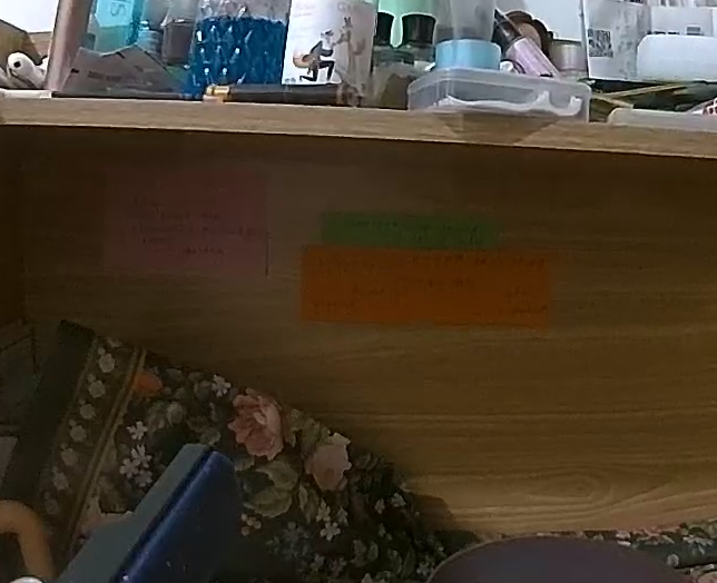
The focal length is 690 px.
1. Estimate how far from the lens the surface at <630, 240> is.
54.0 centimetres
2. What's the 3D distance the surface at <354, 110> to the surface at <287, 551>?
30.9 centimetres
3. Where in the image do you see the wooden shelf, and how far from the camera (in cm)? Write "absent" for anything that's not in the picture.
<412, 128>, 32.6 centimetres
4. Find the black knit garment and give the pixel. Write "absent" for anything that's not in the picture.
absent
